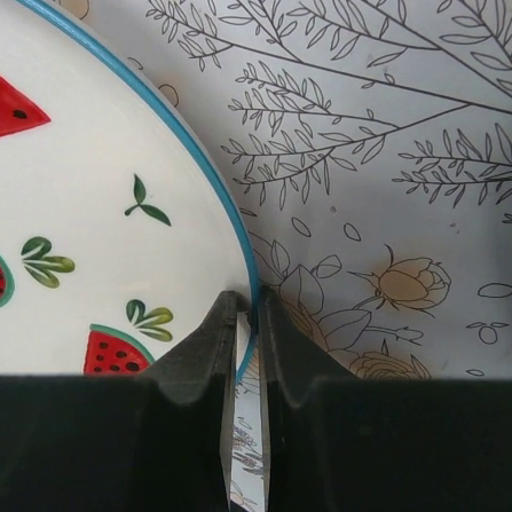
Would a move to the left bring the gripper in line with the cream plate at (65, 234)? Reply YES or NO. Answer: YES
How far forward, along the gripper's axis, is the cream plate from the tips of the jaws? Measure in cm. Reply in plain English. Answer: It's 1.8 cm.
